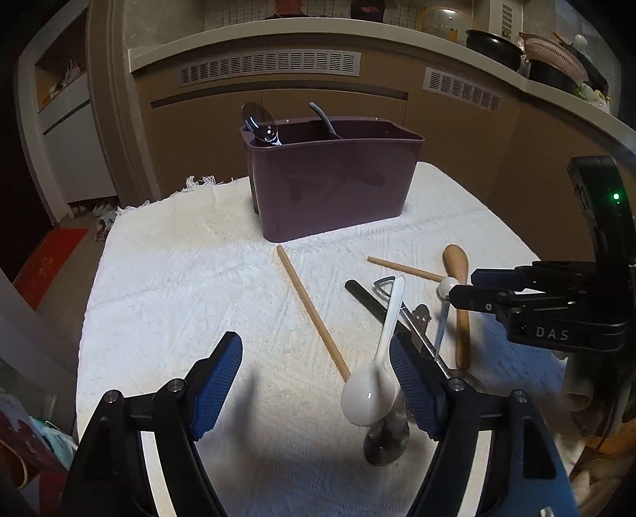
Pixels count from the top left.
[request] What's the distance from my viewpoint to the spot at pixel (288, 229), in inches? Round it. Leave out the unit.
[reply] 10
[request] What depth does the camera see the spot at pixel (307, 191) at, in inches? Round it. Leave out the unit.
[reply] 9
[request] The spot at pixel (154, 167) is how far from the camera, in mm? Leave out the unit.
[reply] 796
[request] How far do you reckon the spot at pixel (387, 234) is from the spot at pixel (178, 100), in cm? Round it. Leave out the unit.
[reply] 85
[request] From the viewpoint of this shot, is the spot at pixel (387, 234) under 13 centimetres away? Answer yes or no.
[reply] no
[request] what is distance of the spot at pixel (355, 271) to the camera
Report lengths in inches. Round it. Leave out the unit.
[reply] 9
